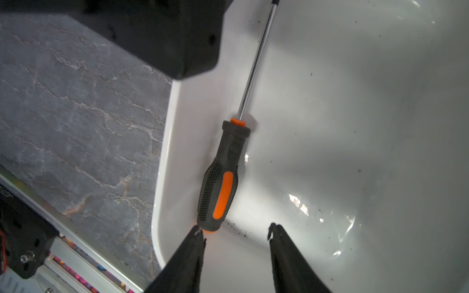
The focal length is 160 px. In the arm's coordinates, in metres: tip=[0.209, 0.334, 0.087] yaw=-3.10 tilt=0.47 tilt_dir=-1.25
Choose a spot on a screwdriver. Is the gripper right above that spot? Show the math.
Screwdriver: at (220, 182)
Going straight down, the gripper lands at: (245, 196)
Offset right in the picture ≈ -0.018 m
Offset up in the picture ≈ 0.020 m
Picture right, in the arm's axes = (cos(yaw), sin(yaw)) = (cos(-3.10), sin(-3.10)) = (-0.999, -0.042)
Picture up, in the arm's axes = (-sin(yaw), cos(yaw)) = (0.042, -0.999)
Move = offset right × picture right + offset up × picture up = -0.018 × (-0.999, -0.042) + 0.020 × (0.042, -0.999) = (0.019, -0.019) m
Target = tip + move = (0.209, 0.334) + (0.019, -0.019) = (0.228, 0.315) m
Length of the move = √(0.019² + (-0.019)²) = 0.027 m
Lined up (within 0.02 m)? 0.027 ≥ 0.02, so no
